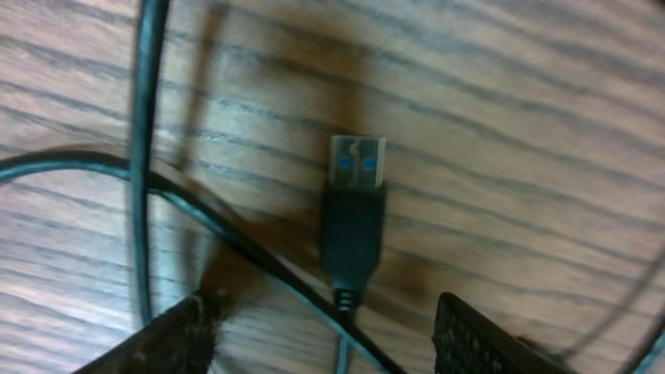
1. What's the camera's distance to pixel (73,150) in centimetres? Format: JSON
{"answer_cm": 8.3}
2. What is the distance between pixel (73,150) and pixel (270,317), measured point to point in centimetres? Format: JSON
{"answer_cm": 6.9}
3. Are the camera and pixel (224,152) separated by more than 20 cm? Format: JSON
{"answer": false}
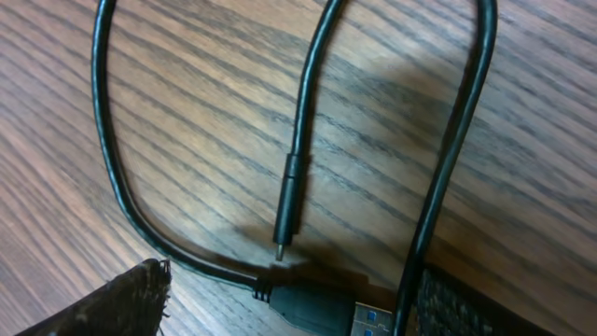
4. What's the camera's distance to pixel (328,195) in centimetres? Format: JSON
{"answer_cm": 10.5}
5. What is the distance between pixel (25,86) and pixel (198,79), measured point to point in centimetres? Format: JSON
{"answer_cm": 9.9}
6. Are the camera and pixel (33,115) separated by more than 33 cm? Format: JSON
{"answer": false}
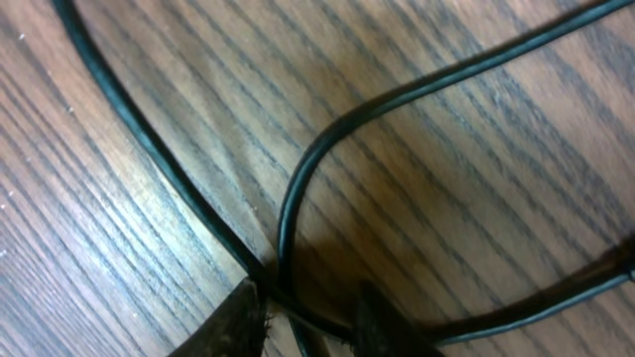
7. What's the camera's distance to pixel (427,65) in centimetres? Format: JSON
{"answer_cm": 8.5}
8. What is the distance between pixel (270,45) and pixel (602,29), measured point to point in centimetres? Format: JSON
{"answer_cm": 8.4}
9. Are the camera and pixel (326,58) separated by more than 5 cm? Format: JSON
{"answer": true}
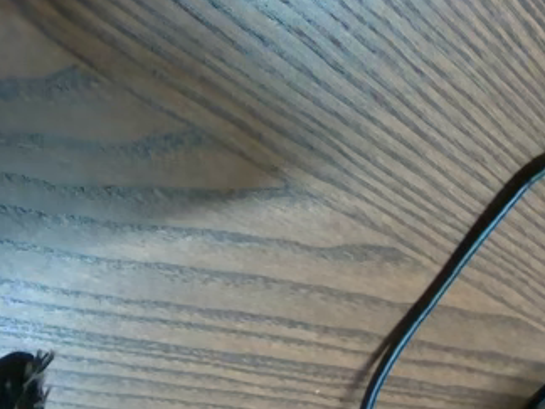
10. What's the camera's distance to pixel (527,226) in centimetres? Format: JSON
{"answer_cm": 20.1}
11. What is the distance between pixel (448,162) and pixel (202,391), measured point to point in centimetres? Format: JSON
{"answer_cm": 11.4}
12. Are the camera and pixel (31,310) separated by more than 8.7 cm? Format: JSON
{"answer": true}
